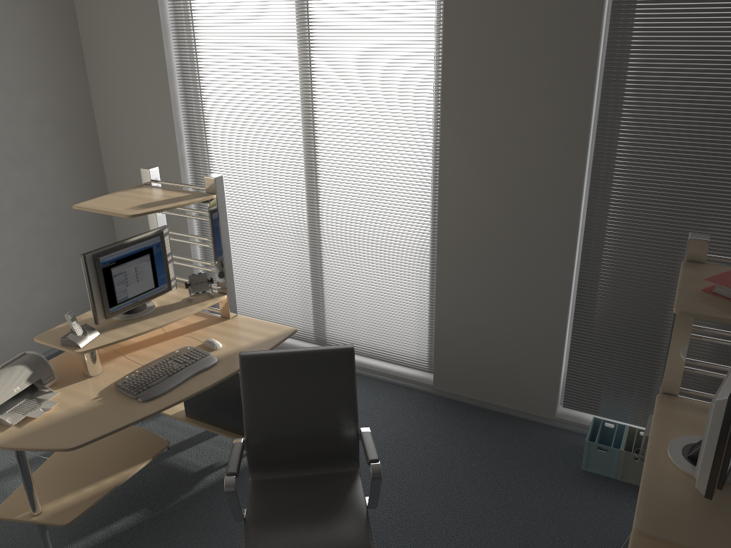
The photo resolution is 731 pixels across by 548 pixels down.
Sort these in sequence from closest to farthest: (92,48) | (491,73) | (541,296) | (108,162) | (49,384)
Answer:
1. (49,384)
2. (491,73)
3. (541,296)
4. (92,48)
5. (108,162)

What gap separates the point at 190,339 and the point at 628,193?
2.44 metres

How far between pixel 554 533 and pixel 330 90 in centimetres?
283

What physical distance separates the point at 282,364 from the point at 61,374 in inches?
49.2

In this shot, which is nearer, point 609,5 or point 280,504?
point 280,504

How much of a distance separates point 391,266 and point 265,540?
2107mm

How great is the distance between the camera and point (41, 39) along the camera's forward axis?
4333mm

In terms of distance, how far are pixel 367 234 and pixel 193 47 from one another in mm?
1790

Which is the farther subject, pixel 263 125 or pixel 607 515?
pixel 263 125

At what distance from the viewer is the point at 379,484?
7.85 feet

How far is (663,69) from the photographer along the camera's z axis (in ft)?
9.87

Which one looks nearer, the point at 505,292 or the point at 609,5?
the point at 609,5

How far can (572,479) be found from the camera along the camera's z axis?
11.3ft

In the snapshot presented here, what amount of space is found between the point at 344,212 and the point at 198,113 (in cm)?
128

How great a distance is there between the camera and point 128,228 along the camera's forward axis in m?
5.08

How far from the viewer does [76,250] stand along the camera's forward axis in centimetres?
487

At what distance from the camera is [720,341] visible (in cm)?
246

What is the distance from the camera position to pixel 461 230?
3.72 metres

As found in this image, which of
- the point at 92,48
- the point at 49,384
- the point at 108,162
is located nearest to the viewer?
the point at 49,384

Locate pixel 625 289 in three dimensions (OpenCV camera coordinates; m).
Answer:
(1.42, 0.08, 3.46)

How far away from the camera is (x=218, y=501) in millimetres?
3317

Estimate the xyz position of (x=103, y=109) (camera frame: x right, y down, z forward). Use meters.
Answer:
(-1.97, -1.23, 4.74)

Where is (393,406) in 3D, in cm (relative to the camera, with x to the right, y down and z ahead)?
(18, 86, 409)
